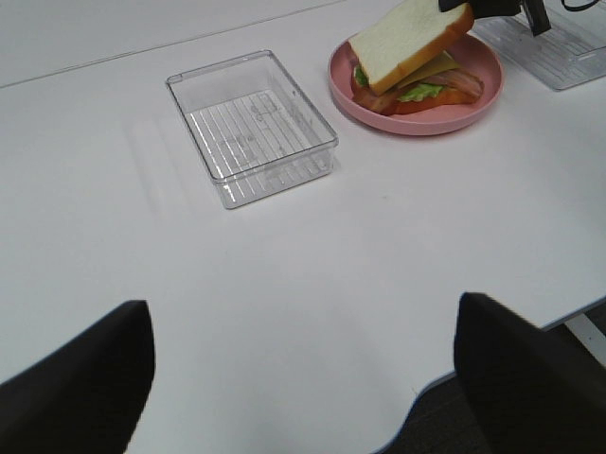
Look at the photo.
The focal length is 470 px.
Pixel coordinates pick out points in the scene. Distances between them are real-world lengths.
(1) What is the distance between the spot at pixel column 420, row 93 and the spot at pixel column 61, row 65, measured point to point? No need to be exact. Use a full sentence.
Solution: The distance of the spot at pixel column 420, row 93 from the spot at pixel column 61, row 65 is about 49 cm.
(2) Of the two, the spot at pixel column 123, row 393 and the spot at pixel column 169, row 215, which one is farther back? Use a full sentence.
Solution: Between the spot at pixel column 123, row 393 and the spot at pixel column 169, row 215, the more distant from the lens is the spot at pixel column 169, row 215.
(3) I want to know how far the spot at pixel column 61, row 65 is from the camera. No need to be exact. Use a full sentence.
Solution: The camera sees the spot at pixel column 61, row 65 at a depth of 65 cm.
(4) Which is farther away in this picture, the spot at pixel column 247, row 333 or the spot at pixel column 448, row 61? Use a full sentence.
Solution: Between the spot at pixel column 448, row 61 and the spot at pixel column 247, row 333, the one that lies farther from the camera is the spot at pixel column 448, row 61.
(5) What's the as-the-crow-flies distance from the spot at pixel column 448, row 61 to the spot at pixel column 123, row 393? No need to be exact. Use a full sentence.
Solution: Taking depth into account, the spot at pixel column 448, row 61 and the spot at pixel column 123, row 393 are 55 cm apart.
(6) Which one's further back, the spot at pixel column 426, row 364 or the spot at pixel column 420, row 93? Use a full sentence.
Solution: For the spot at pixel column 426, row 364 versus the spot at pixel column 420, row 93, the deeper object is the spot at pixel column 420, row 93.
